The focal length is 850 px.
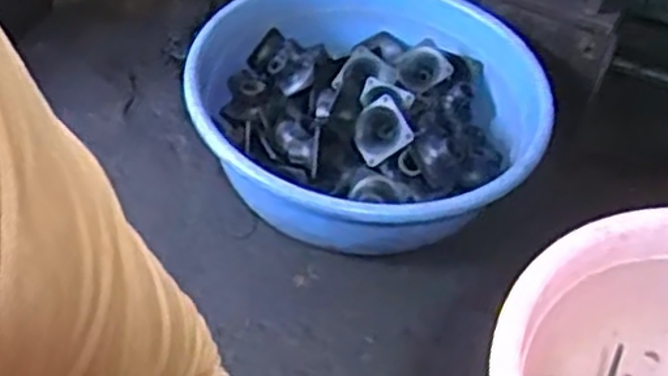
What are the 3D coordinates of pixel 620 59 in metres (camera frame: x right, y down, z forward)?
(0.662, -0.298, 1.990)

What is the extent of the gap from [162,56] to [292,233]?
0.733 metres

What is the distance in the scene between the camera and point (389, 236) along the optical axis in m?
1.407

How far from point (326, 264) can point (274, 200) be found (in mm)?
185

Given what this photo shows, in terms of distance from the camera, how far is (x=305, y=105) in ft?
5.165

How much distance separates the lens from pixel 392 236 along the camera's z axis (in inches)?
55.64

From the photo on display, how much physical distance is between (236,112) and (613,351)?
909 millimetres

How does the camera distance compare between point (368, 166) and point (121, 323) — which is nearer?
point (121, 323)

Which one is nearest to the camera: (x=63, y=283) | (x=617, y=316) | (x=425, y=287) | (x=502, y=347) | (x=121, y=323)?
(x=63, y=283)

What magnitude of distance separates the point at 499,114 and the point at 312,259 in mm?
496

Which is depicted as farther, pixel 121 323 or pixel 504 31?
pixel 504 31

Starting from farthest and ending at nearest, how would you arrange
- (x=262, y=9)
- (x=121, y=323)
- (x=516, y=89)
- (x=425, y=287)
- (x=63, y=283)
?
(x=262, y=9) → (x=516, y=89) → (x=425, y=287) → (x=121, y=323) → (x=63, y=283)

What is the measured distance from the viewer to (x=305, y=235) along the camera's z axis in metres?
1.471

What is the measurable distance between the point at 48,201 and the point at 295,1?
168.5cm

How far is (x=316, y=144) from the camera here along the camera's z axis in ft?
4.905

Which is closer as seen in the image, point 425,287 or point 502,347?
point 502,347

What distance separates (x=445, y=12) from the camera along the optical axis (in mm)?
1763

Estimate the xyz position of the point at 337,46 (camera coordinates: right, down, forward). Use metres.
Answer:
(0.006, -0.296, 1.772)

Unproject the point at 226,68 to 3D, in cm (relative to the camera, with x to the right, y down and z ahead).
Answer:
(-23.5, -26.0, 184.3)

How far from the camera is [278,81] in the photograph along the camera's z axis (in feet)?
5.384

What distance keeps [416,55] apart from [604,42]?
368 millimetres

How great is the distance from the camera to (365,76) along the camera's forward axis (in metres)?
1.630

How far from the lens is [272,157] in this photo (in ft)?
4.763
